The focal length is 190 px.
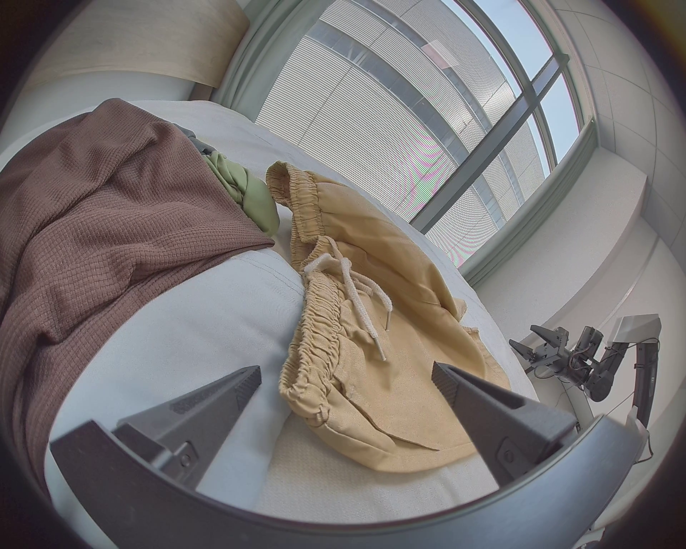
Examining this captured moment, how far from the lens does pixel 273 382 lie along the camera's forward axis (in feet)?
0.302

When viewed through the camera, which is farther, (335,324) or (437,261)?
(437,261)

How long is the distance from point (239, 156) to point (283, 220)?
0.220 metres

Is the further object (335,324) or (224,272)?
(335,324)

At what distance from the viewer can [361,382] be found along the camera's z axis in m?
0.122

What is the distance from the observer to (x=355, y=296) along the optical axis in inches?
6.40

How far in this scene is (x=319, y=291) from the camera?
0.464 feet

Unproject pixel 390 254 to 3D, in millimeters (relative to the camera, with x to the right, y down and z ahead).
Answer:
(55, -23, 207)

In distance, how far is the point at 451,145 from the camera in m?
1.049

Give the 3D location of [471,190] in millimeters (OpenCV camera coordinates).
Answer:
(1021, -666, 1207)

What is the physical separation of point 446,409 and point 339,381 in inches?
7.18

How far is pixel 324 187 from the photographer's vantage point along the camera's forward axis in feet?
0.620

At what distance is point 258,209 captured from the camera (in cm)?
17.7

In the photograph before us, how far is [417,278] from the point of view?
8.57 inches

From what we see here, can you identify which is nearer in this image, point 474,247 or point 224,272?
point 224,272

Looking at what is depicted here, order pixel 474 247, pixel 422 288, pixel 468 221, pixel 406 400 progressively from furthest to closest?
pixel 474 247 > pixel 468 221 > pixel 422 288 > pixel 406 400

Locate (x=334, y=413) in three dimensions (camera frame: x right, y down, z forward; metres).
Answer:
(-0.005, 0.076, 0.087)

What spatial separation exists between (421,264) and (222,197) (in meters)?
0.226

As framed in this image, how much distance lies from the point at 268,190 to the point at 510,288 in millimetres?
2232

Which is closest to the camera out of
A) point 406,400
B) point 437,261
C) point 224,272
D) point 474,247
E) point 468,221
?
point 224,272

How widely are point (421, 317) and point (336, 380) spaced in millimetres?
186

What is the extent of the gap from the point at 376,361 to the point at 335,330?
5.8 cm

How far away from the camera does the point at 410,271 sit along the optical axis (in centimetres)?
21.4
